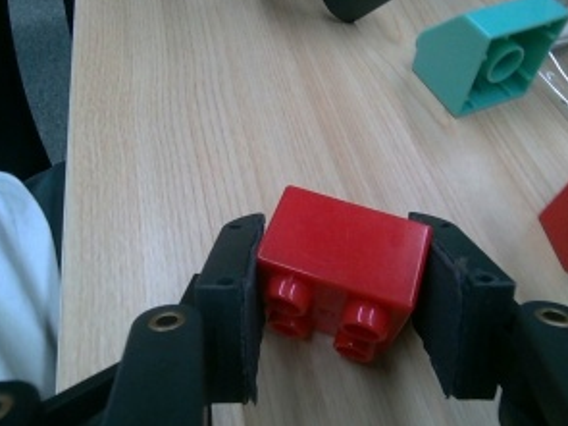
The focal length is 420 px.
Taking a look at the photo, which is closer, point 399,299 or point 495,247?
point 399,299

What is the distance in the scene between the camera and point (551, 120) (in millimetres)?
141

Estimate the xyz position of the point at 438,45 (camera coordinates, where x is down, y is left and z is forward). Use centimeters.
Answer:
(-5.6, -5.2, 13.8)

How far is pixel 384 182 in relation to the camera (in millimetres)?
128

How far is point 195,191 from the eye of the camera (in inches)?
5.03

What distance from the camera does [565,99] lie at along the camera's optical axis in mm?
146

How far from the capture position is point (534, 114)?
0.467ft

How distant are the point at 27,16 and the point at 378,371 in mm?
1517

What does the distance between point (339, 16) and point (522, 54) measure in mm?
71

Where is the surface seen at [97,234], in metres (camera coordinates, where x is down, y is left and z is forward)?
(0.006, 0.053, 0.120)

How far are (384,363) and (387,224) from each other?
1.72 inches

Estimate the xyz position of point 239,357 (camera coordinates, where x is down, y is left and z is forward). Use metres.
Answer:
(0.023, 0.007, 0.067)

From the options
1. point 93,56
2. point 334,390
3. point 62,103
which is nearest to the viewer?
point 334,390

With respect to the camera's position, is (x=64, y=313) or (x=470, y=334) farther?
(x=64, y=313)

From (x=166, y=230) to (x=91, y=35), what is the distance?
10.1 cm

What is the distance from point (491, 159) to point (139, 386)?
4.84 inches

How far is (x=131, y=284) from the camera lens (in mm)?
112

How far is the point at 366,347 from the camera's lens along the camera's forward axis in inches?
3.02

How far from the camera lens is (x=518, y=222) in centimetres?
11.9

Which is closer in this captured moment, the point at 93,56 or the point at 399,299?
the point at 399,299

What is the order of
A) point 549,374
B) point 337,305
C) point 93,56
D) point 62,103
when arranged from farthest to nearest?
point 62,103
point 93,56
point 337,305
point 549,374

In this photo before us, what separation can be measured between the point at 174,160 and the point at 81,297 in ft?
0.160

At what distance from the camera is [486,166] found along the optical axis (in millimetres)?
131
